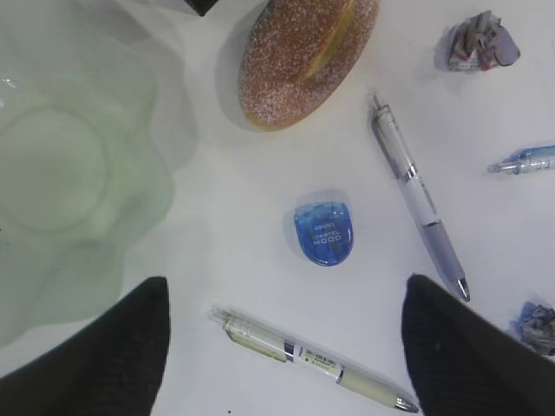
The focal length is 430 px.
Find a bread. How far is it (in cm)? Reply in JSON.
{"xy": [306, 61], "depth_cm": 24.1}
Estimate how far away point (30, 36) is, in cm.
28.2
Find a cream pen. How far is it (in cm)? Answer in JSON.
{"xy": [313, 359], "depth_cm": 28.2}
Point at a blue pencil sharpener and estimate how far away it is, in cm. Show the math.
Location: (323, 233)
Opposite edges: (319, 202), (330, 266)
Size in the image = sqrt((330 - 319)**2 + (266 - 202)**2) = 65 px
Actual size ~ 4.3 cm
Depth = focal length * actual size / size in the image = 430 * 4.3 / 65 = 28.4 cm
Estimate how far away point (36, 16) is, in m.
0.269
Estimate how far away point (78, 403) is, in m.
0.069
